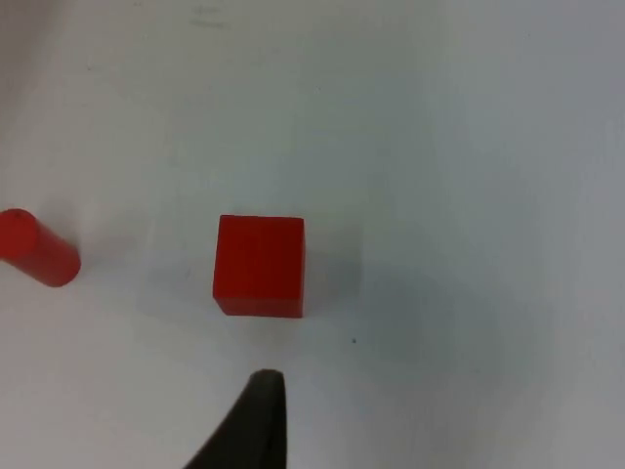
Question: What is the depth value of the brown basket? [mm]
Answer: I don't see any brown basket in this image.

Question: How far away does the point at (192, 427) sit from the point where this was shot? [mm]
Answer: 346 mm from the camera.

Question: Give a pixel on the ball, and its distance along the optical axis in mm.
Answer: I'd need a view that shows the ball, and this one doesn't.

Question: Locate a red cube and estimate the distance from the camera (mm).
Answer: (259, 267), 323 mm

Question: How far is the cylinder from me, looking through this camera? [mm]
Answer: The cylinder sits about 326 mm away.

